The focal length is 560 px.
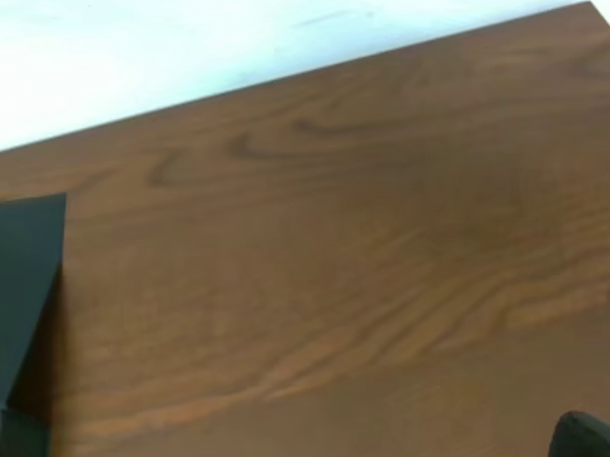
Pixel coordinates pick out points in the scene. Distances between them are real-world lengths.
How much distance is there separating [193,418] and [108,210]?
238 mm

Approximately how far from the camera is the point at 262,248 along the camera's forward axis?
0.554 metres

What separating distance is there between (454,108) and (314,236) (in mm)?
221

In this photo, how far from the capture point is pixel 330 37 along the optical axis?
65.0 centimetres

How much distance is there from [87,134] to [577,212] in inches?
20.69

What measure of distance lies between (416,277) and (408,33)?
31.1 cm

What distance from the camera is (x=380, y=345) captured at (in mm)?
505

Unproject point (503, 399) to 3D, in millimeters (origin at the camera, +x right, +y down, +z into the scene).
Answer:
(167, 145, 481)

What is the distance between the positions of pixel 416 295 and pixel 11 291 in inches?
15.09

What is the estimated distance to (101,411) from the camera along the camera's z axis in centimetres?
48.0

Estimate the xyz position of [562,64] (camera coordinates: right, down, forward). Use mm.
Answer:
(289, -184, 659)

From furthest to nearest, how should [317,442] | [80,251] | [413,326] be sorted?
1. [80,251]
2. [413,326]
3. [317,442]

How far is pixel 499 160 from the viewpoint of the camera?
598 millimetres

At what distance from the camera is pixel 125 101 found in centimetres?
64.0

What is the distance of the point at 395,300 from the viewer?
525 mm

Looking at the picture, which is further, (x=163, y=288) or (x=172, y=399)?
(x=163, y=288)

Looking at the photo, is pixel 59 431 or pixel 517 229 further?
pixel 517 229

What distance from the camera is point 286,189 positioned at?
0.586 m

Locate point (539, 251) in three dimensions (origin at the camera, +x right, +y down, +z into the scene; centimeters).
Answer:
(22.1, 2.3, 54.6)

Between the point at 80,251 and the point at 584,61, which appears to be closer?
the point at 80,251

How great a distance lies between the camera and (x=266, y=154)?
60.8 centimetres

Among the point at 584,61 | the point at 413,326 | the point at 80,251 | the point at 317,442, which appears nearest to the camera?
the point at 317,442

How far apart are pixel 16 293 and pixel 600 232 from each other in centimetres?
56.0
